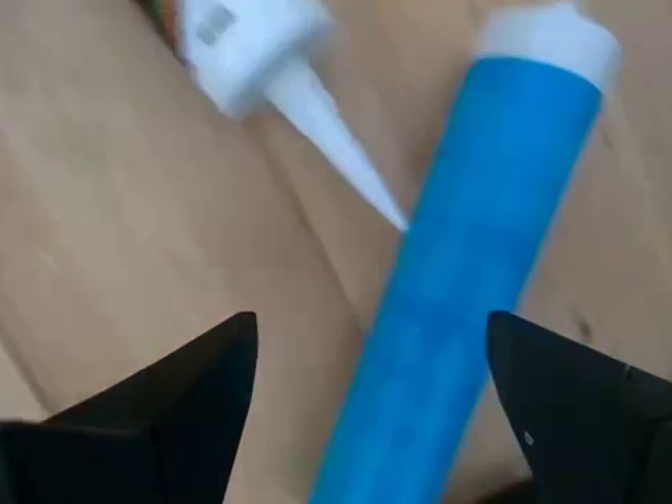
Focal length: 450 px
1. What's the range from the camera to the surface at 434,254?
I'd say 16 centimetres.
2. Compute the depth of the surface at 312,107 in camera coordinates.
Somewhere near 16 centimetres.
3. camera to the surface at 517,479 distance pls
That's 22 centimetres.
